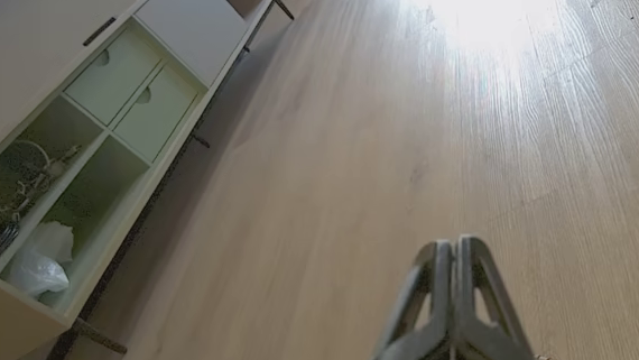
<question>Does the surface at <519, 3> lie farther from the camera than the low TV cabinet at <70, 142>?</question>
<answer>no</answer>
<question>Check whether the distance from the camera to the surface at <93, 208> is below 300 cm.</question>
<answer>yes</answer>
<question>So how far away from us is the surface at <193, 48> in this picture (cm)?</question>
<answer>approximately 197.4 cm</answer>
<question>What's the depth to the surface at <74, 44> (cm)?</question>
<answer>approximately 211.4 cm</answer>
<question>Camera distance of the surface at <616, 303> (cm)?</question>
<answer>approximately 57.4 cm</answer>
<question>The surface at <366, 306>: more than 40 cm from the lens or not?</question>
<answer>yes</answer>
